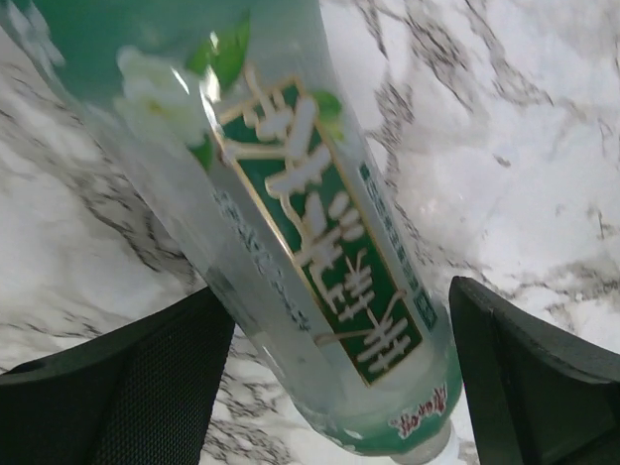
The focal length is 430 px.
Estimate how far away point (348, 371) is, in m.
0.115
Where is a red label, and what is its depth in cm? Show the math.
Pixel: (408, 422)
Opposite edges: (398, 430), (447, 395)
Apparent size = sqrt((447 - 398)^2 + (430 - 395)^2) = 60 px
True size ≈ 1.8 cm
Depth = focal length * true size / apparent size = 430 * 1.8 / 60 = 12.9 cm
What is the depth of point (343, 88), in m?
0.153
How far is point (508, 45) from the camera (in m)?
0.170
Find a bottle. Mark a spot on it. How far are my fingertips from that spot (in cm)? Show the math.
Where the fingertips would meet: pixel (342, 286), depth ≈ 14.9 cm
Bottle: pixel (188, 70), depth ≈ 8.0 cm
Ahead = object depth - fingertip depth = 8.0 - 14.9 = -6.9 cm
Right of the fingertips ≈ -2.5 cm
Down from the fingertips ≈ -4.9 cm
Distance = sqrt(ahead^2 + right^2 + down^2) = sqrt((-6.9)^2 + (-2.5)^2 + (-4.9)^2) = 8.8 cm
